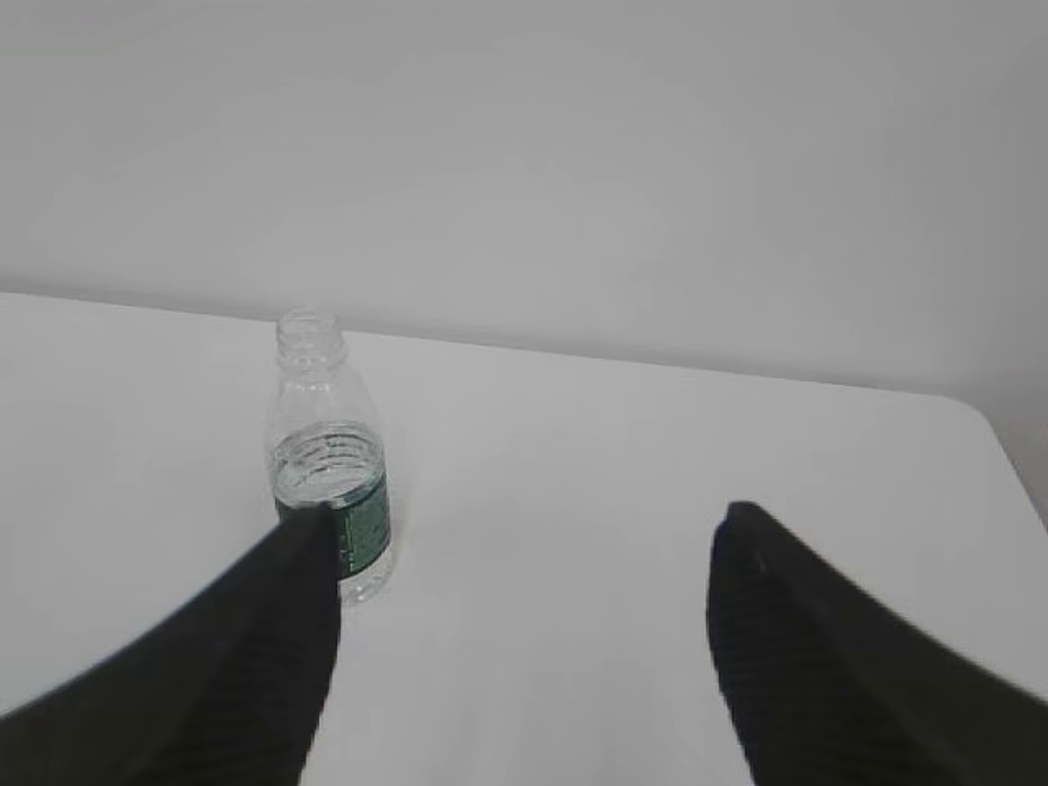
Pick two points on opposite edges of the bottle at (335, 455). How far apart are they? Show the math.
Physical span ≈ 5.8 cm
Opposite edges: (268, 461), (384, 451)
Span in the image = √((384 - 268)² + (461 - 451)²) = 116 px
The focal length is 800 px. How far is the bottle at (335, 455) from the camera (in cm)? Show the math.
Depth = focal length · physical span / span in the image = 800 · 5.8 / 116 = 40.0 cm
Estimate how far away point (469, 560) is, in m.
0.488
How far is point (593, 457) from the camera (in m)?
0.565
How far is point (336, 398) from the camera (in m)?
0.395
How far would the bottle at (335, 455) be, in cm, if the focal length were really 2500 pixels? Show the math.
Depth = focal length · physical span / span in the image = 2500 · 5.8 / 116 = 125.0 cm
